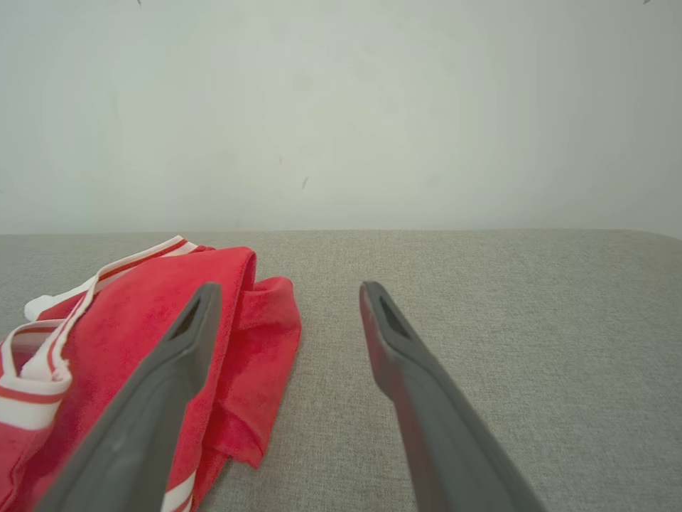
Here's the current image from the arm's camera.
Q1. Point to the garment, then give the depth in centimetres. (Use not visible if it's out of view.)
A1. (131, 313), 15.5cm

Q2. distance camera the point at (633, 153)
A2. I'd say 45.9cm.

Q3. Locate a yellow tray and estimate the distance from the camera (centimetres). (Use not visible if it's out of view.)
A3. not visible

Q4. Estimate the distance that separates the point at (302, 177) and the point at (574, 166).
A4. I'd say 34.9cm.

